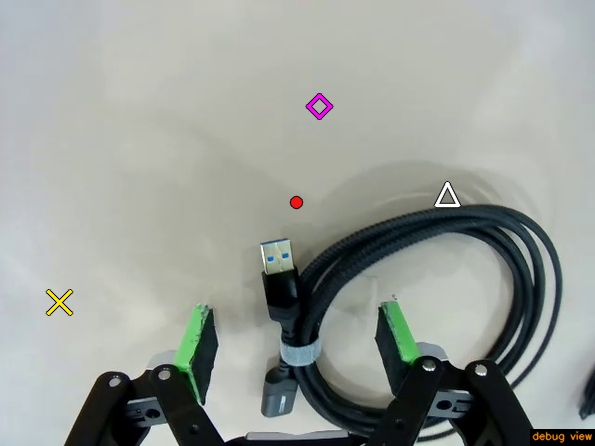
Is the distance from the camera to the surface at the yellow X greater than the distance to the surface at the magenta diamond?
yes
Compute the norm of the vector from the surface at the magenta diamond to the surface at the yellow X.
15.5 cm
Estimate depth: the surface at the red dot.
13.1 cm
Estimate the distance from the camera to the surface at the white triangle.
13.5 cm
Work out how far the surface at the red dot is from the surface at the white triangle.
6.5 cm
